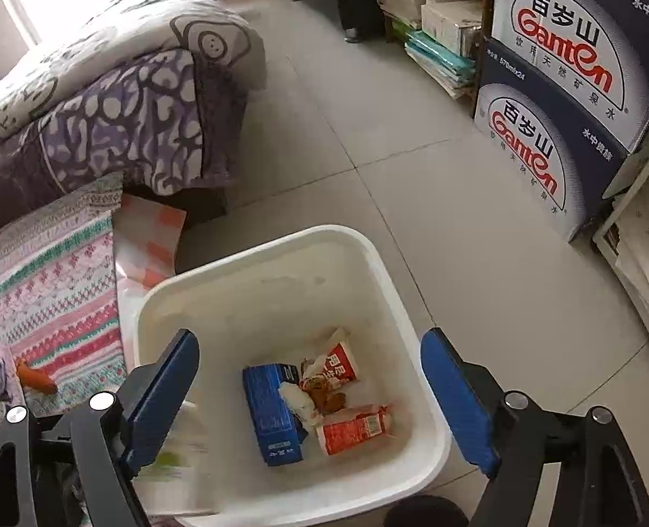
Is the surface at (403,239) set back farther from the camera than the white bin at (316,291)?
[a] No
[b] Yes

b

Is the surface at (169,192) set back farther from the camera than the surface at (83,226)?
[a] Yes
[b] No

a

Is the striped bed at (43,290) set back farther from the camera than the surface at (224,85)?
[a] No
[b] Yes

a

